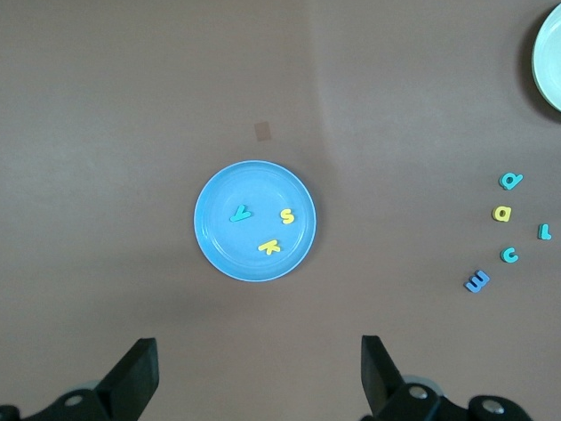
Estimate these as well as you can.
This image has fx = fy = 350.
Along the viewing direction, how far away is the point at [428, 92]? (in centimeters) That's 56 cm.
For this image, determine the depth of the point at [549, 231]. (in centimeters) 57 cm, roughly.
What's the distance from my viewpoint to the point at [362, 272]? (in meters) I'd estimate 0.58 m.
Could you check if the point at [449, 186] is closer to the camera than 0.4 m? no
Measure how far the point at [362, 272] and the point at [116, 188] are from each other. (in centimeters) They're about 44 cm apart.
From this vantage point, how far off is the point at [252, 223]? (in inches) It's roughly 23 in from the lens.
